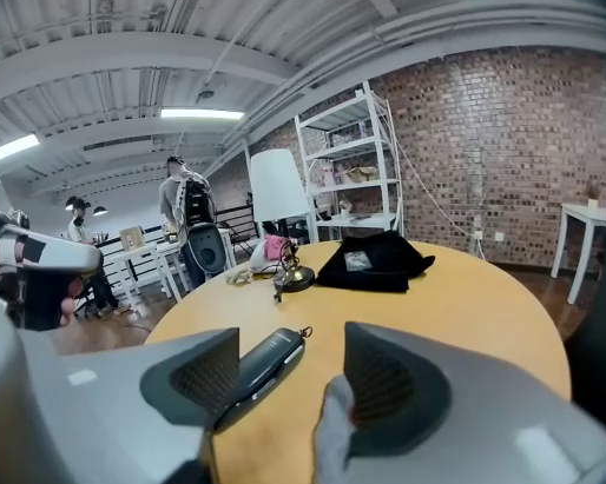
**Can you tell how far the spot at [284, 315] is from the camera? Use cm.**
The spot at [284, 315] sits about 39.9 cm away.

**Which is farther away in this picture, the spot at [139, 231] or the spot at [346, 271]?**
The spot at [139, 231] sits farther back.

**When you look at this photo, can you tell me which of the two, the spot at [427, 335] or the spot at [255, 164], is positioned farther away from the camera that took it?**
The spot at [255, 164] is deeper.

